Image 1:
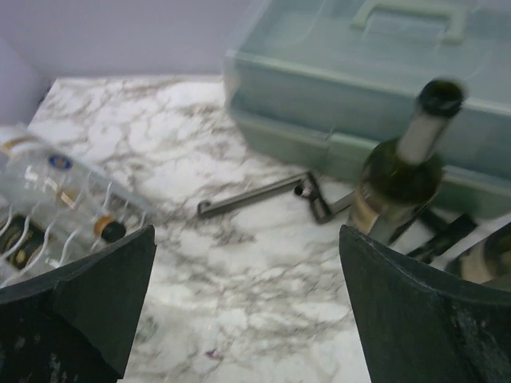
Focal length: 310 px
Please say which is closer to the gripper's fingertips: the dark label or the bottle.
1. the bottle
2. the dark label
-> 1
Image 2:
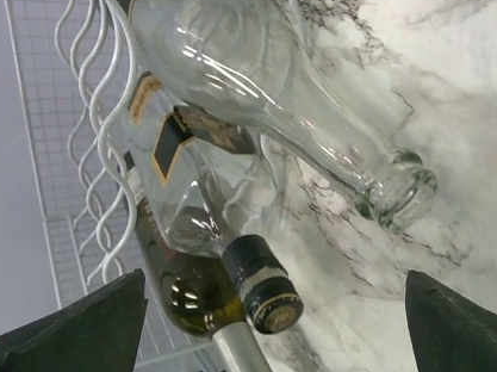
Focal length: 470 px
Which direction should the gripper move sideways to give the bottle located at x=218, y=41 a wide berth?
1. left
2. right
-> 2
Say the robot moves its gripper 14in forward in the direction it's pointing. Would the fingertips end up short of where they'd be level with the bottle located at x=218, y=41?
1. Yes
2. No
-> 2
